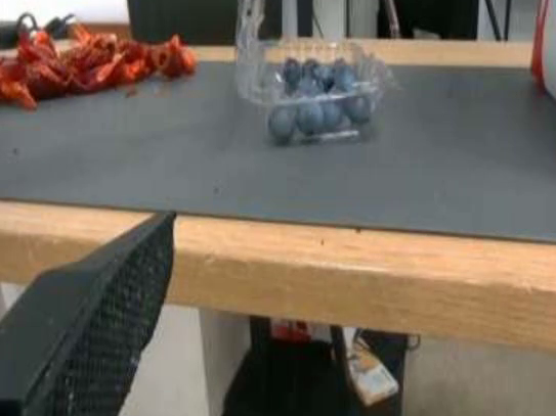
1. How far from the camera would you say the spot at pixel (397,170) is? Roughly is fine. Don't use digits.
Twenty-nine centimetres
2. The spot at pixel (340,344) from the spot at pixel (161,358), distance? Roughly is fine. Don't use digits.
Forty-seven centimetres
3. What's the distance to the spot at pixel (161,358) from the camera position? Roughly is fine. Don't use digits.
One hundred twenty-one centimetres
